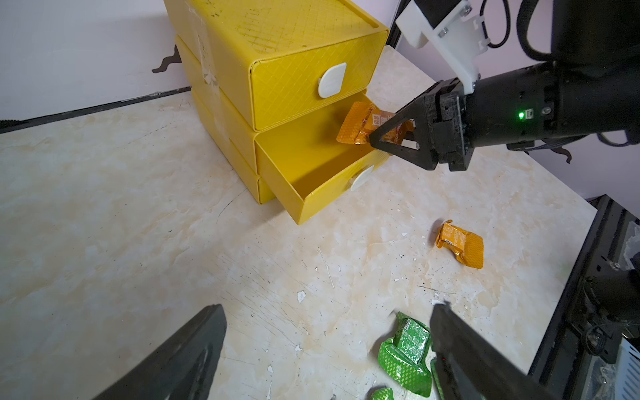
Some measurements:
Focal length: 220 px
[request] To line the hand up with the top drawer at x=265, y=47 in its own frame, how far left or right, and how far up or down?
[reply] Left 0.050 meters, up 0.104 meters.
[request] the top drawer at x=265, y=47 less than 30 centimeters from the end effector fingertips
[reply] Yep.
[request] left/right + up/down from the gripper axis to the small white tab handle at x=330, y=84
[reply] Right 0.008 meters, up 0.075 meters.
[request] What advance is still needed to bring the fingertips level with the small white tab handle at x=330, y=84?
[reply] 0.213 meters.
